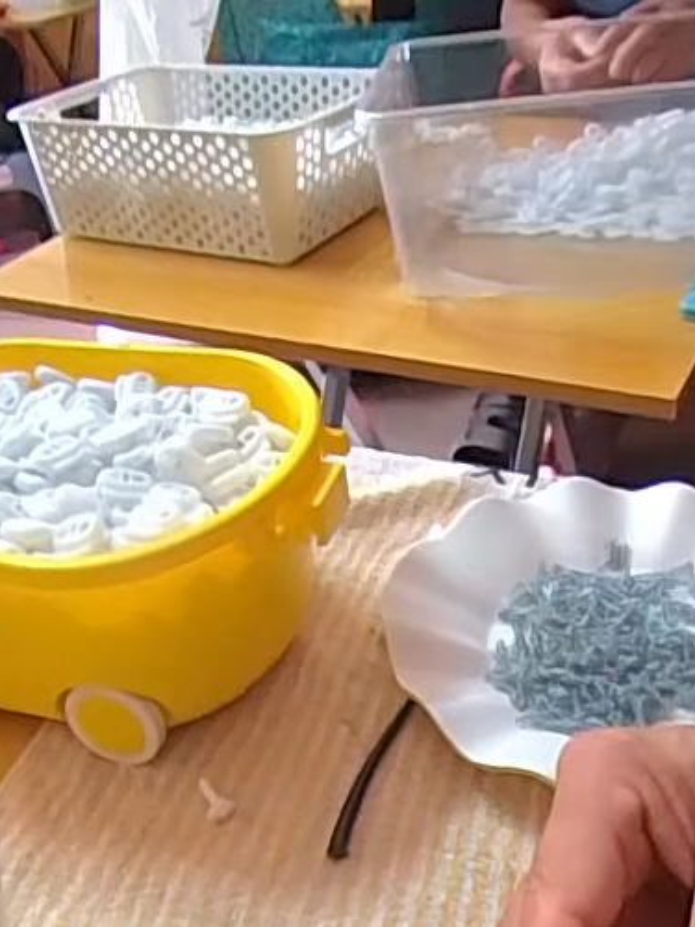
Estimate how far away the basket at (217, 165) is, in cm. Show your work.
Edge pixels: (32, 165), (374, 165)
Physical span: about 30.8 cm
Apparent span = 374 - 32 = 342 px
Focal length: about 1030 px
Depth = focal length * physical span / apparent span = 1030 * 30.8 / 342 = 92.8 cm
